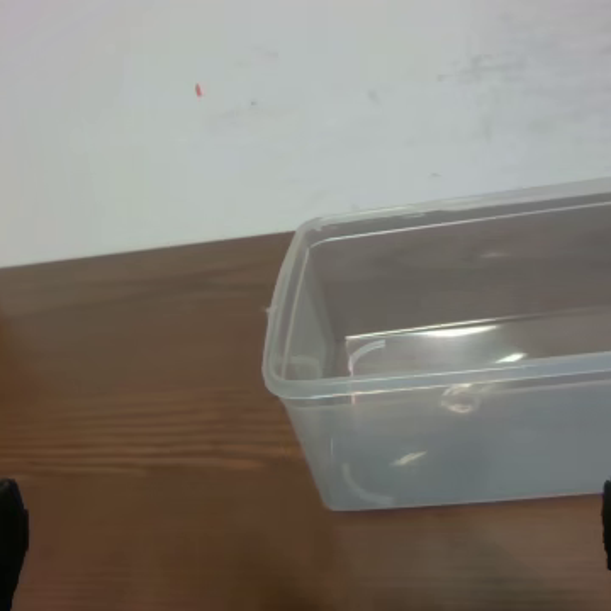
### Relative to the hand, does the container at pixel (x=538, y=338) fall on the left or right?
right

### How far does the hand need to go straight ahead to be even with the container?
27.1 cm

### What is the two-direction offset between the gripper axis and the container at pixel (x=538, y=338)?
right: 14.4 cm, then down: 12.0 cm

